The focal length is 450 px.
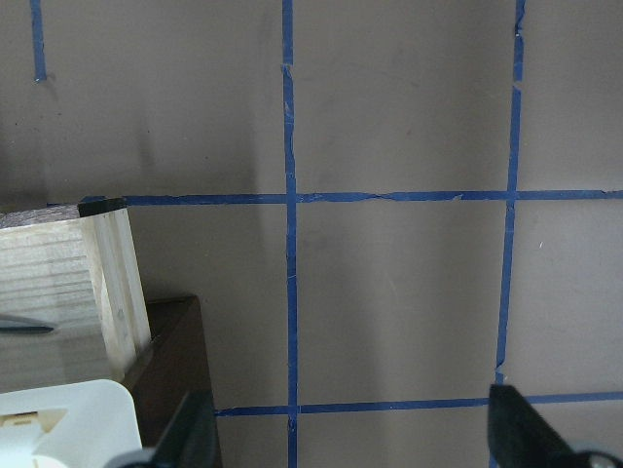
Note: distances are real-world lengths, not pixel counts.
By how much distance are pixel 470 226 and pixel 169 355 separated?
0.33 m

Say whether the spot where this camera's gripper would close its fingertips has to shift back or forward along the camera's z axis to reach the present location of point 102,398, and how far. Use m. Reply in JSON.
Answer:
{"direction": "forward", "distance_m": 0.094}

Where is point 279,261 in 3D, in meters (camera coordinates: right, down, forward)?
(-0.036, 0.030, 0.487)

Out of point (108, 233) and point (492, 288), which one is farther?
point (492, 288)

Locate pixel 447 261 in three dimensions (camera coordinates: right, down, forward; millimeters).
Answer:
(147, 30, 497)

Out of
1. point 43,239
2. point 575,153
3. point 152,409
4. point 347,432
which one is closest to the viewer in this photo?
point 152,409

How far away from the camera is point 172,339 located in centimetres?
38.0

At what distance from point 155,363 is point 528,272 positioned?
1.304 feet

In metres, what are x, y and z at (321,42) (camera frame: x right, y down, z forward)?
(0.008, -0.193, 0.455)

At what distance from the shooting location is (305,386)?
0.51m

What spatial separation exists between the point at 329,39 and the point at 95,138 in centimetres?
25.7

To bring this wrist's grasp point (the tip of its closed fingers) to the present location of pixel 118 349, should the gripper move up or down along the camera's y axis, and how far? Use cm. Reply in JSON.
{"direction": "down", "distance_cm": 2.7}

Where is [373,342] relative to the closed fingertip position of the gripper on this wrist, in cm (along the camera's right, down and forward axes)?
(5.5, 6.4, 34.7)

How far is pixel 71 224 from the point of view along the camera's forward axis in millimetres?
352

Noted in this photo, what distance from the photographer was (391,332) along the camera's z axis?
0.51m

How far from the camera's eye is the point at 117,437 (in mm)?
241

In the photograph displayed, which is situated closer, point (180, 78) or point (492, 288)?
point (180, 78)

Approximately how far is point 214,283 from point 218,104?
0.19m

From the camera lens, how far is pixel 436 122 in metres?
0.47

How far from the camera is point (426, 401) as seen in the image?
1.709ft

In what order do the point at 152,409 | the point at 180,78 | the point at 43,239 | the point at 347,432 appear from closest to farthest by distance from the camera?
the point at 152,409
the point at 43,239
the point at 180,78
the point at 347,432

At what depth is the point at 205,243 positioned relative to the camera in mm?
480

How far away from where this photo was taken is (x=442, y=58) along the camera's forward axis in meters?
0.46

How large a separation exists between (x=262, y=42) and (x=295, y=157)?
11.8 centimetres

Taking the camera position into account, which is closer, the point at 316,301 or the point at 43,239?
the point at 43,239

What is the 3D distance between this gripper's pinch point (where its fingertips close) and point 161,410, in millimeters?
225

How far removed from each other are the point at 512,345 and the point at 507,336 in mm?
12
